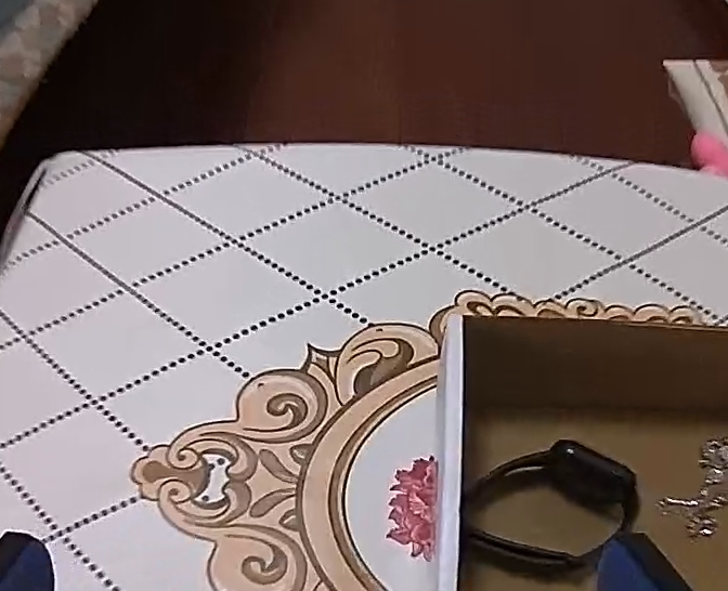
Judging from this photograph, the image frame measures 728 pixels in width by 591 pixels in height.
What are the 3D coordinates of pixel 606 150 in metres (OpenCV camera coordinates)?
(0.414, -0.250, 1.068)

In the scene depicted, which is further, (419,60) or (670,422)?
(419,60)

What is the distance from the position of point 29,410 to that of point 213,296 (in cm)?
11.4

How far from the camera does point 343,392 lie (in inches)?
12.17

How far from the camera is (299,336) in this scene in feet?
1.074

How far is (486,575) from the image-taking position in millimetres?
256

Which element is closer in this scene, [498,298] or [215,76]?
[498,298]

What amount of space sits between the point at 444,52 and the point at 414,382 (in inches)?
41.26

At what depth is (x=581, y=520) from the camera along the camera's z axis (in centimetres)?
26.8

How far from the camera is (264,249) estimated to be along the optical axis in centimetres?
35.9

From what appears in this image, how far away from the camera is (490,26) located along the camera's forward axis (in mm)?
1278

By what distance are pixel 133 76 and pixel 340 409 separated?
3.643 ft

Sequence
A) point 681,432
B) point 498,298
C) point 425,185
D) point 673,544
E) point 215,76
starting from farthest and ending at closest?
point 215,76 → point 425,185 → point 498,298 → point 681,432 → point 673,544

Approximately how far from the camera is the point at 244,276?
0.350 meters

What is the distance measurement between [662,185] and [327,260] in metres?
0.215

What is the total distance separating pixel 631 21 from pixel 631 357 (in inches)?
52.09

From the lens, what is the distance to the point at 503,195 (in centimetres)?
37.8

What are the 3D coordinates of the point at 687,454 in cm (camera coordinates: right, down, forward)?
(15.4, 7.2, 28.2)

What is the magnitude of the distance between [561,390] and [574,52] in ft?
3.727

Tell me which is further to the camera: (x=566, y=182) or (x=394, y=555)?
(x=566, y=182)

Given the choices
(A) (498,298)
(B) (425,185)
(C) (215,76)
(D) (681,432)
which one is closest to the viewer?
(D) (681,432)

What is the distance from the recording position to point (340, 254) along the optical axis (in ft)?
1.167

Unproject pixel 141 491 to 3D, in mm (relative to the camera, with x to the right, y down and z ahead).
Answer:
(-101, 89, 281)
